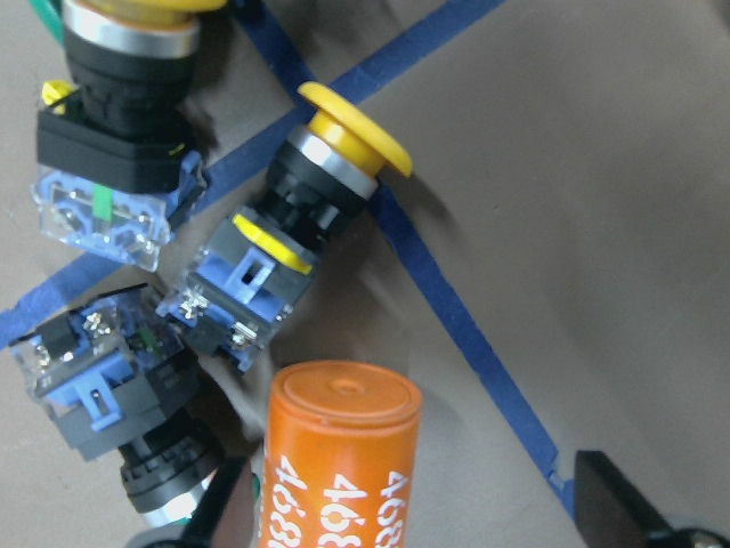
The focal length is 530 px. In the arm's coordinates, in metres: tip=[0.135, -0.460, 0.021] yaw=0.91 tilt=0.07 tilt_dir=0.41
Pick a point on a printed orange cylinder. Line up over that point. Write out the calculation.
Printed orange cylinder: at (342, 457)
Going straight down, the gripper lands at: (409, 465)
Gap right in the picture ≈ -0.019 m
Gap up in the picture ≈ 0.015 m
Picture right, in the arm's axes = (cos(yaw), sin(yaw)) = (cos(0.91), sin(0.91)) = (0.614, 0.790)
Picture up, in the arm's axes = (-sin(yaw), cos(yaw)) = (-0.790, 0.614)
Move = gap right × picture right + gap up × picture up = -0.019 × (0.614, 0.790) + 0.015 × (-0.790, 0.614) = (-0.024, -0.006) m
New position = tip + move = (0.135, -0.460) + (-0.024, -0.006) = (0.111, -0.466) m
Distance to move = √((-0.024)² + (-0.006)²) = 0.025 m
Lined up already (within 0.02 m)? 0.025 ≥ 0.02, so no
